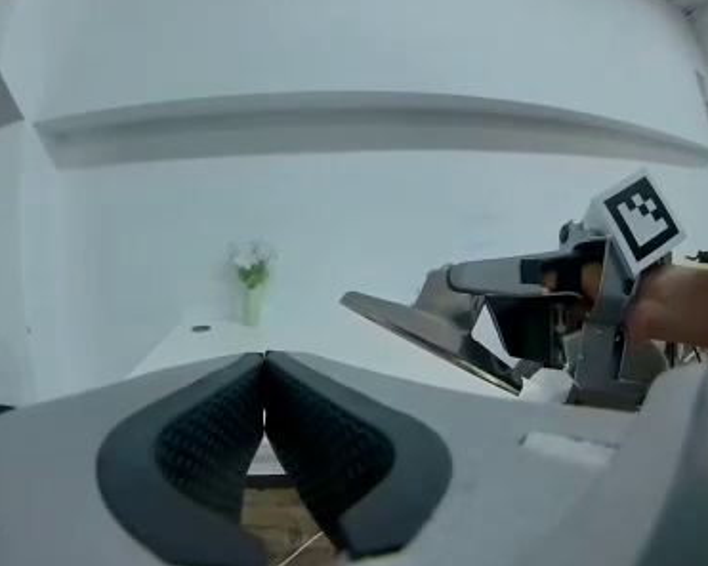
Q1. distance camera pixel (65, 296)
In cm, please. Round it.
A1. 78 cm

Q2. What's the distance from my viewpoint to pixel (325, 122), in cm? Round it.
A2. 92 cm

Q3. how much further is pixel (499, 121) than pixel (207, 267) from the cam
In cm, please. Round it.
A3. 20 cm

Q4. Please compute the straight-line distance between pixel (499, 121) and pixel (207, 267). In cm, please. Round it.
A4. 133 cm

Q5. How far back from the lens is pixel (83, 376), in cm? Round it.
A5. 87 cm

